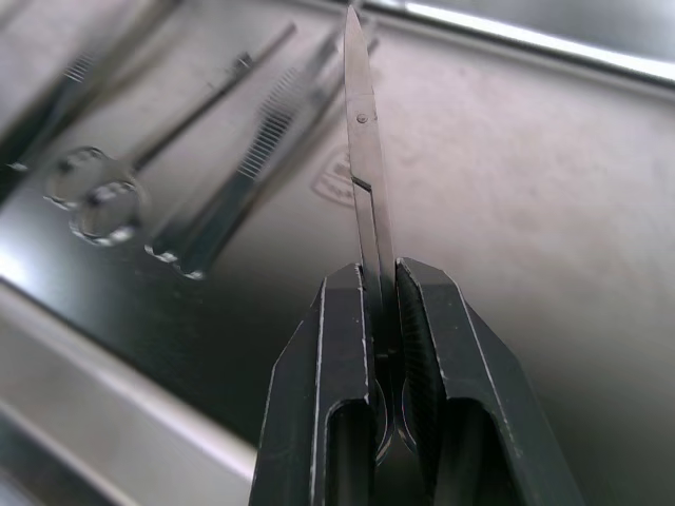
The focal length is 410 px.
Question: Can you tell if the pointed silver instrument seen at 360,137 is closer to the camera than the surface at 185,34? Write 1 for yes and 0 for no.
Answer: 1

